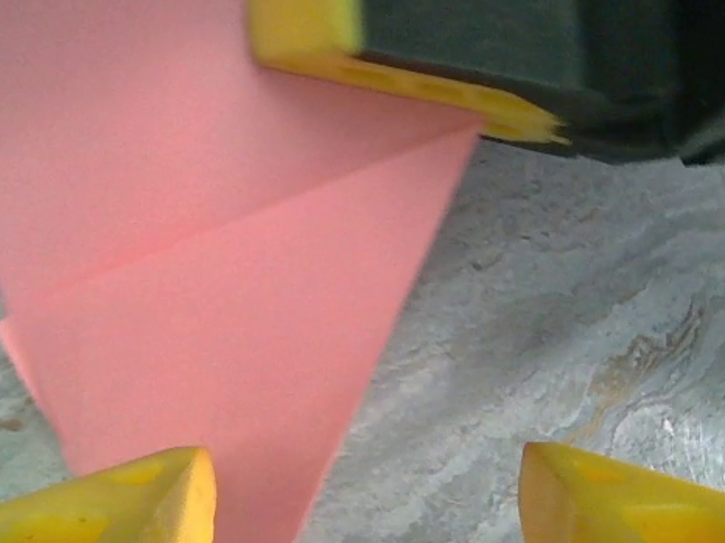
to reach the paper at pixel (204, 224) the gripper should move how much each direction in its frame
In centimetres, please. Round it.
Left 3 cm, up 2 cm, forward 5 cm
